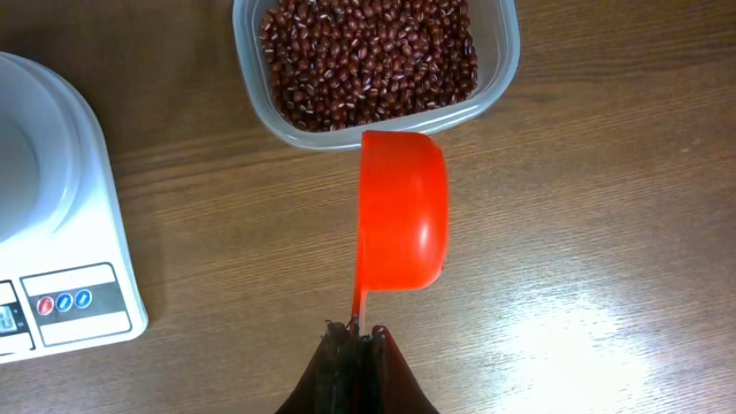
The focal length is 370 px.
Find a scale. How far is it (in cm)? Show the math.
Pixel: (73, 309)
Opposite edges: (73, 89), (73, 350)
Size in the image = 350 − 89 = 261 px
Physical size ≈ 19.3 cm
Depth = focal length × physical size / size in the image = 370 × 19.3 / 261 = 27.4 cm
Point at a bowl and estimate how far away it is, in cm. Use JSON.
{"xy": [495, 29], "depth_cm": 22.4}
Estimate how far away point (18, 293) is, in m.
0.27
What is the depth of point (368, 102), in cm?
24.3
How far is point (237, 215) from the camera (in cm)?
29.0
